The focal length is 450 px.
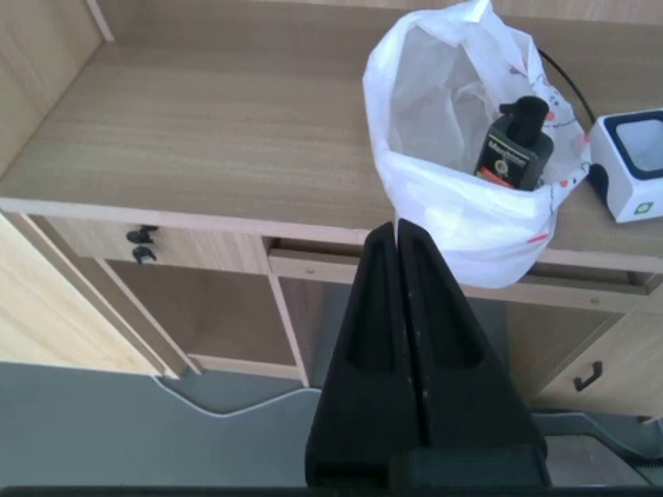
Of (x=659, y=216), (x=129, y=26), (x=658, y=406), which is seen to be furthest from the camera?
(x=658, y=406)

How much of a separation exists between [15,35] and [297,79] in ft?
1.08

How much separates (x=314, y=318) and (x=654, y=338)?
23.40 inches

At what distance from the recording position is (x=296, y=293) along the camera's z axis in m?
0.77

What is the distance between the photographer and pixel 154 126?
1.901 ft

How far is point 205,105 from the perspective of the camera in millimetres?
601

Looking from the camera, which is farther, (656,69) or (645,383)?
(645,383)

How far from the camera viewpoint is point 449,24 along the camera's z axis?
0.50m

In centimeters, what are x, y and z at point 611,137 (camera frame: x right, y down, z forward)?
(29.3, -11.6, 46.9)

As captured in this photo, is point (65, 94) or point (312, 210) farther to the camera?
point (65, 94)

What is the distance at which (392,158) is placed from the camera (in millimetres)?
425

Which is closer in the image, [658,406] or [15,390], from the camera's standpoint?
[658,406]

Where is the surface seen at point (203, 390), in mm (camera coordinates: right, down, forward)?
(-293, 327, 1066)

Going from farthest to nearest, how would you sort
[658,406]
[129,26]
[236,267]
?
[658,406] > [129,26] > [236,267]

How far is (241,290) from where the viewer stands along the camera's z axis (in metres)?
1.06

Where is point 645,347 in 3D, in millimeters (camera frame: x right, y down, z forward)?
(450, 142, 634)

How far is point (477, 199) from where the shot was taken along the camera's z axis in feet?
1.29

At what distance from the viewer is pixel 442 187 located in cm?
40.5

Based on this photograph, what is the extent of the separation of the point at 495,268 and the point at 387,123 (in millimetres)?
188

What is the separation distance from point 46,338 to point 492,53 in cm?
90.3

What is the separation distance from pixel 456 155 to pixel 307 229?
0.620 feet

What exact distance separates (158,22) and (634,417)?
3.921 feet

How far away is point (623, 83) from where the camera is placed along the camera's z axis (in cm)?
61.6
